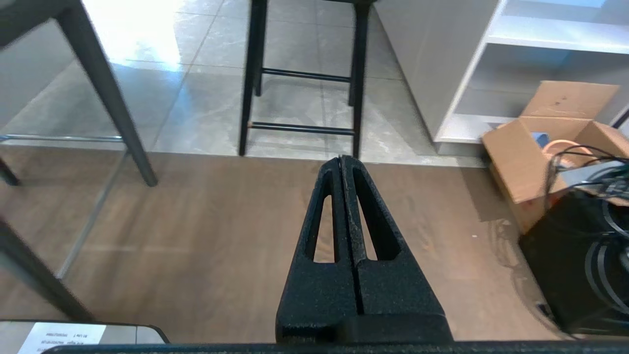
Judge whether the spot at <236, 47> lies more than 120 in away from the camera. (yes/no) No.
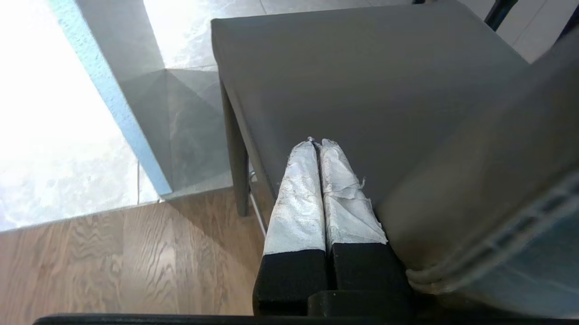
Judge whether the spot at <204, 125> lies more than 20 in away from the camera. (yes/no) Yes.
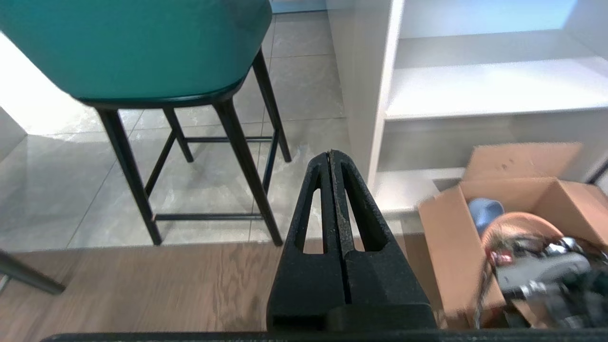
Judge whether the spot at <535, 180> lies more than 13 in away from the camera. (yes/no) Yes.
